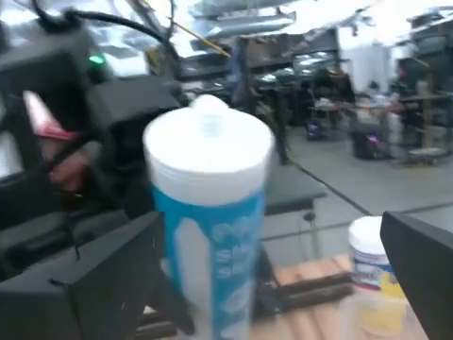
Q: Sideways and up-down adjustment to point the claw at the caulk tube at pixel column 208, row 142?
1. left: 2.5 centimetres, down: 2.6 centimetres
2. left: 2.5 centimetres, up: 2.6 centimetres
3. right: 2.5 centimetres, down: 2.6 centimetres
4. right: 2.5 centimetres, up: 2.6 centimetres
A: 2.
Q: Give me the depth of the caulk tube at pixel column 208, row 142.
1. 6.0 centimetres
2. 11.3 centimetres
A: 2.
